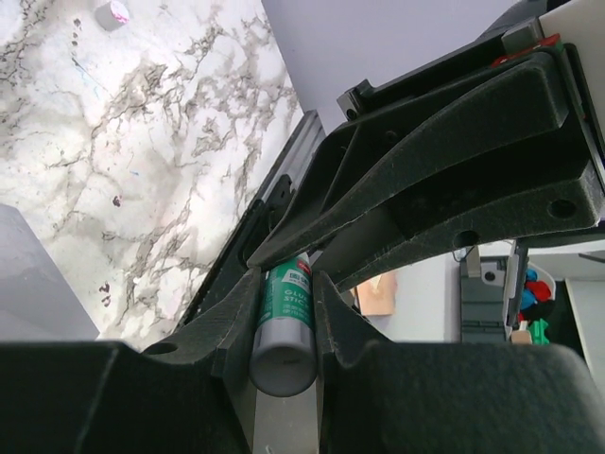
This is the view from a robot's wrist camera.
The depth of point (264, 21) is 24 inches.
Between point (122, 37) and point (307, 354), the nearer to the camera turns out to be point (307, 354).
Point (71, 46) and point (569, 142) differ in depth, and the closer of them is point (569, 142).
